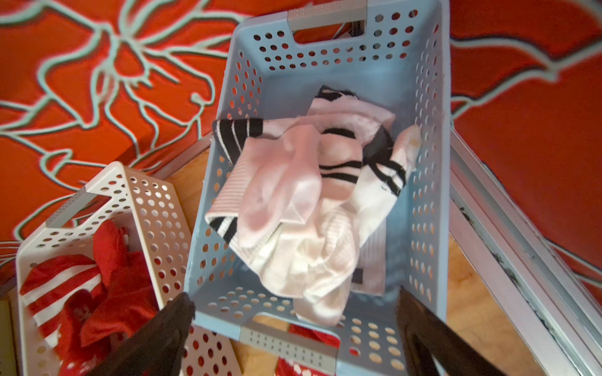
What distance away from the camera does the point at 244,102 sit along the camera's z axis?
0.26 m

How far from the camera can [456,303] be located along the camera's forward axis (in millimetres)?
203

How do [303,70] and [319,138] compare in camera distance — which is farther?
[303,70]

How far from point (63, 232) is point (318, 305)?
37.5 centimetres

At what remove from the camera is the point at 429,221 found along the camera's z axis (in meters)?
0.17

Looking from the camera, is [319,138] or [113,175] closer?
[319,138]

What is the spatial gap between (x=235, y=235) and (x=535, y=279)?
0.30 m

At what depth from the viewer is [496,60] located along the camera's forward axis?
6.96 inches

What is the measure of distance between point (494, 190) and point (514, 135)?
7.1 cm

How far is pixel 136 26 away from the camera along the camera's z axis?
0.665ft

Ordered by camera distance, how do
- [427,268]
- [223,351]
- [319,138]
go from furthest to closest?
1. [223,351]
2. [319,138]
3. [427,268]

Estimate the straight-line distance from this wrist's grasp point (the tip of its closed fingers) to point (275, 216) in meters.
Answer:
0.08

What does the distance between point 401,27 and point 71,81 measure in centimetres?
33.9

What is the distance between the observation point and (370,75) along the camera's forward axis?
10.35 inches

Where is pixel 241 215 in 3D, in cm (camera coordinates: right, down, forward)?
(-4.3, 2.5, 17.1)

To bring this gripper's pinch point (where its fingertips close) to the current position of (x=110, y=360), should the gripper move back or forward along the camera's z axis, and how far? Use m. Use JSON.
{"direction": "back", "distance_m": 0.034}

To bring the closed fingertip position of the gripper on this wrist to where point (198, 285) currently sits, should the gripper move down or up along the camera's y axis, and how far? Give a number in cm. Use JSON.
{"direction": "down", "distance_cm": 4.5}

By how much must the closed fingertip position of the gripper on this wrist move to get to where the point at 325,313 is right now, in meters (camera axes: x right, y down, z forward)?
(0.025, 0.049, 0.077)

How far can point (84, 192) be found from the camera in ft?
0.89

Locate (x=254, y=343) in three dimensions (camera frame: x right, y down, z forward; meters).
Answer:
(-0.032, 0.122, 0.172)

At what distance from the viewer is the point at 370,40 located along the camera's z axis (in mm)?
229

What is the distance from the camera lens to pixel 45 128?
9.45 inches

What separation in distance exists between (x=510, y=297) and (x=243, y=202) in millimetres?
269

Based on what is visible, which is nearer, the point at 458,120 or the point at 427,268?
the point at 427,268

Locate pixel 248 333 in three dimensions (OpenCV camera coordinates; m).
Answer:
(-0.038, 0.117, 0.175)

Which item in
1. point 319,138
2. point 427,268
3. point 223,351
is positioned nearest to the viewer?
point 427,268

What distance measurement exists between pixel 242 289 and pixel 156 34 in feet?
0.89
